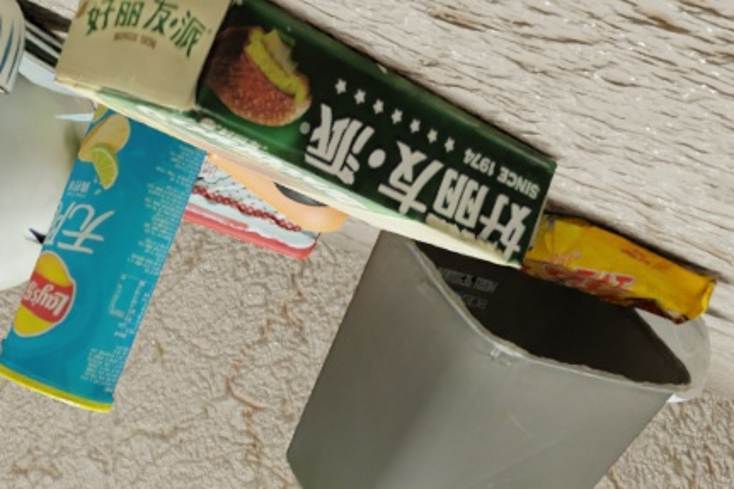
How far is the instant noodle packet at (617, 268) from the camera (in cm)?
104.6
